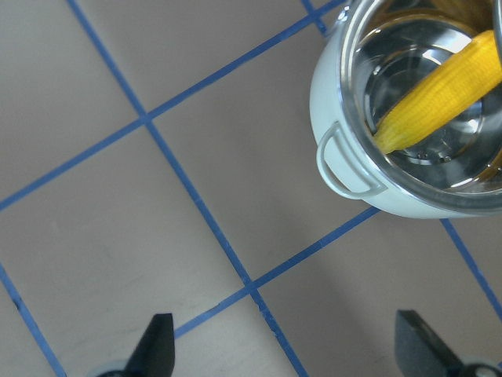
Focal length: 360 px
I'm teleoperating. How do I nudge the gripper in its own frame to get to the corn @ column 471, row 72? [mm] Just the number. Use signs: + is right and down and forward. [+195, -148, +198]
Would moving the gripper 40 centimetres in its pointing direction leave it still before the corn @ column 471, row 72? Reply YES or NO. NO.
